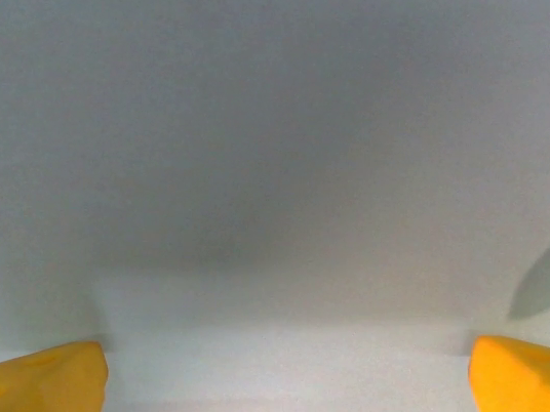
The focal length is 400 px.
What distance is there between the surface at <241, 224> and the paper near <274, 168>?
1.4 centimeters
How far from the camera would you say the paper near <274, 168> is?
8.1 centimeters
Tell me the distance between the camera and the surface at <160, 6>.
7.1 centimeters
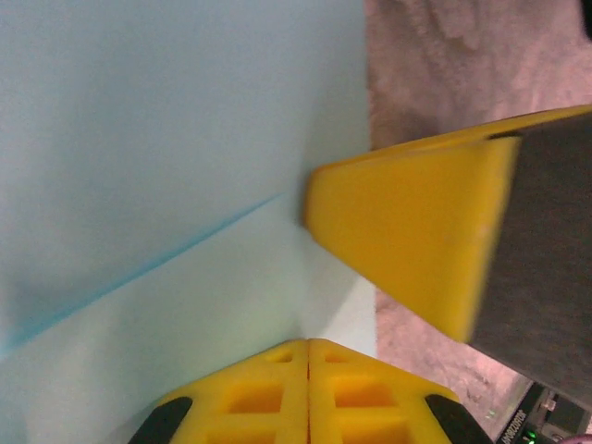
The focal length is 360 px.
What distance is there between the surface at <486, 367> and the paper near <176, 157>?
23.1 centimeters
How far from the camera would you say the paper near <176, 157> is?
6.1 centimeters
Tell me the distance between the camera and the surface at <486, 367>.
22.0 centimeters
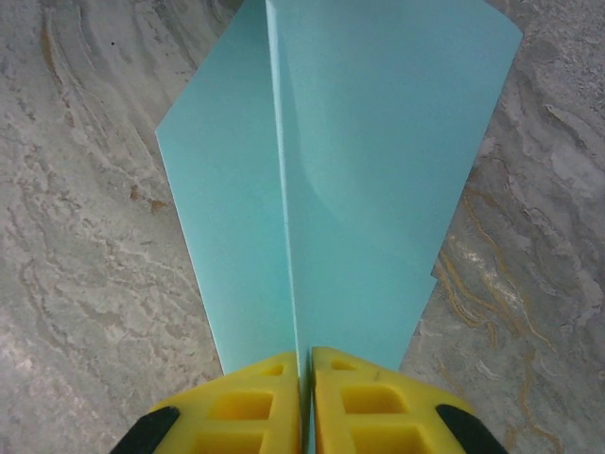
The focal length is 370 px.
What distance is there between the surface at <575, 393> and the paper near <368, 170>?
9.8 centimeters
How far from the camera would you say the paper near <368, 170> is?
12.2 centimeters
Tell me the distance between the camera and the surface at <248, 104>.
12.2 centimeters
